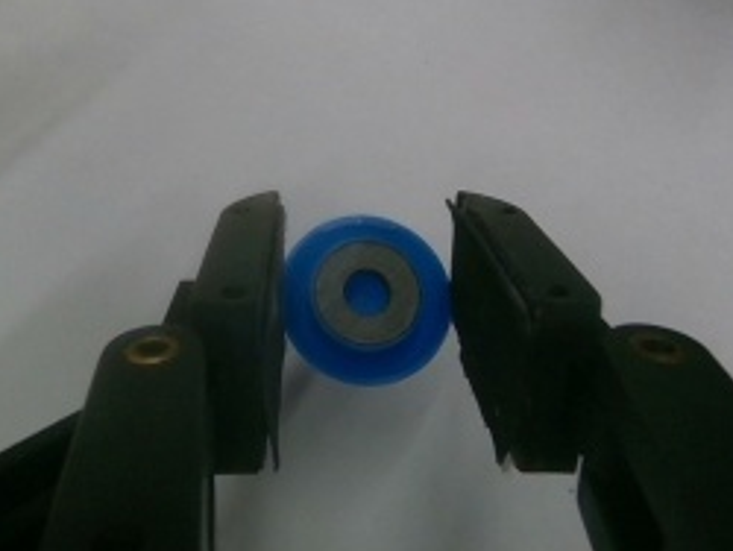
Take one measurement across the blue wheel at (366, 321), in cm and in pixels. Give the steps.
True span: about 2.4 cm
Edge pixels: (366, 218), (366, 382)
Apparent span = 382 - 218 = 164 px
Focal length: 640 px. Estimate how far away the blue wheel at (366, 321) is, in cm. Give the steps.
Distance = focal length * true span / apparent span = 640 * 2.4 / 164 = 9.4 cm
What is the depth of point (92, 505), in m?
0.051
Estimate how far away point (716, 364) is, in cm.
6.7
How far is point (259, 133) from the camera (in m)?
0.162
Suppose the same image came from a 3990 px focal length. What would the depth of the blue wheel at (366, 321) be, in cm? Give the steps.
Distance = focal length * true span / apparent span = 3990 * 2.4 / 164 = 58.4 cm
